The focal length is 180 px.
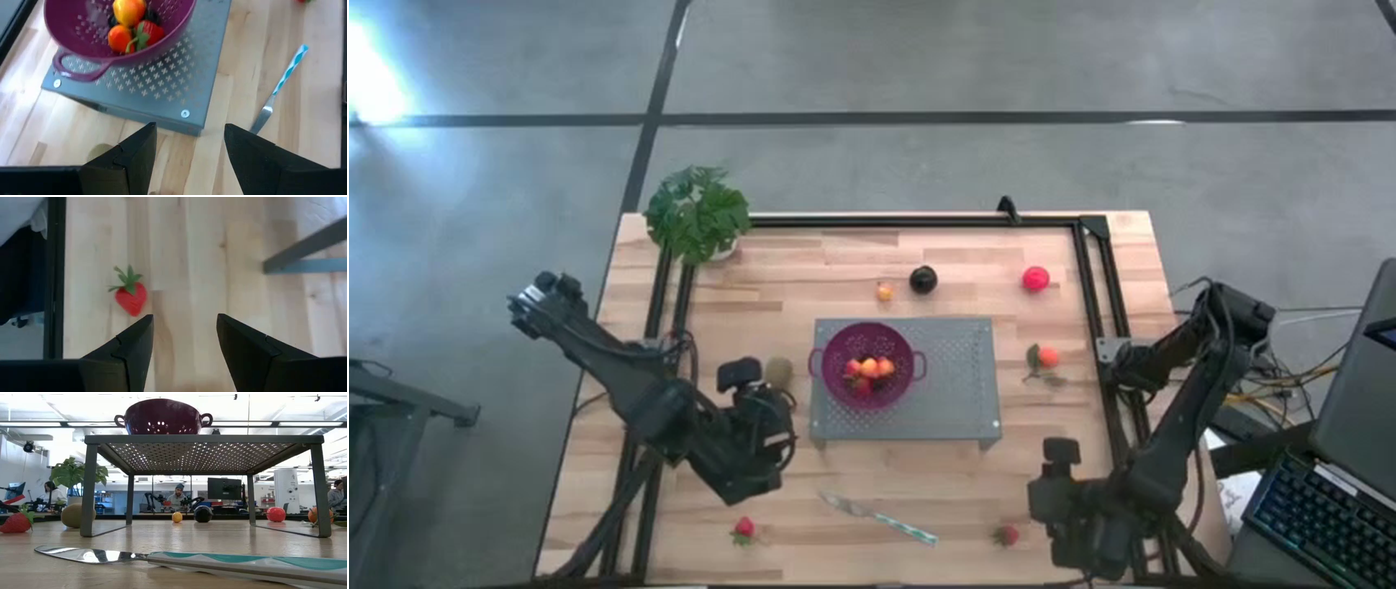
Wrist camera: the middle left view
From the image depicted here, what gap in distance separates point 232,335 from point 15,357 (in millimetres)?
1108

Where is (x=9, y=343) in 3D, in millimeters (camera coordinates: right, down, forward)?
(-770, 241, 830)

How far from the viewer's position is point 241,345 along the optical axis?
0.08 meters

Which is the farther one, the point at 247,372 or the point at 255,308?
the point at 255,308

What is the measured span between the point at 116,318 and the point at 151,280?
0.06 meters

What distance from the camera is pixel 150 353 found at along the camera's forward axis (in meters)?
0.10

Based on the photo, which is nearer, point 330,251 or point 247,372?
point 247,372

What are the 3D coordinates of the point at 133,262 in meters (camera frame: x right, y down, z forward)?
(-0.043, -0.034, 0.199)

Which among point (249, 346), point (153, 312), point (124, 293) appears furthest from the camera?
point (153, 312)

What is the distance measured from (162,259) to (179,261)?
1.8 cm

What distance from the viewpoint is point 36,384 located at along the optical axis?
0.04m

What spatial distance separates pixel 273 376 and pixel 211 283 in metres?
0.15

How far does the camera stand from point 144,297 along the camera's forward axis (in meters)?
0.18

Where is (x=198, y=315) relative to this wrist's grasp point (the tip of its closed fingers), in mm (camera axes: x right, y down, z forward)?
(17, 6, 85)

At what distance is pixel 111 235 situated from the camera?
201 mm

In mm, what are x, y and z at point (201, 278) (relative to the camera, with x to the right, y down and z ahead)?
(32, -17, 199)

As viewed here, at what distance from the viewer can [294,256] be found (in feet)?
0.53

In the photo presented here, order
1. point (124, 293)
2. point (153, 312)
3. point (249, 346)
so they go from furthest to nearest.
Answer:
1. point (153, 312)
2. point (124, 293)
3. point (249, 346)

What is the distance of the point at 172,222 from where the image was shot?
20.5cm

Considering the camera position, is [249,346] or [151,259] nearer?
[249,346]

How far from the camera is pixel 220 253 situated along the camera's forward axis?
20.3 centimetres

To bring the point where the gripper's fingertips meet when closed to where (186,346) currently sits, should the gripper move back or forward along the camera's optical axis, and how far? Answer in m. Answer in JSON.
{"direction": "forward", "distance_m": 0.081}

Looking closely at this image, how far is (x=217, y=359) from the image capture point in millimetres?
190

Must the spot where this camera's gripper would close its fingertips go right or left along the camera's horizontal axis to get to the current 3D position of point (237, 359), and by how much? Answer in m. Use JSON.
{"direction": "right", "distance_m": 0.019}

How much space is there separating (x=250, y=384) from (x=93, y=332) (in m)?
0.17

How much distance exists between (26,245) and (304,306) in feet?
1.87

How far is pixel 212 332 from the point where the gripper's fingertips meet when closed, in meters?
0.09
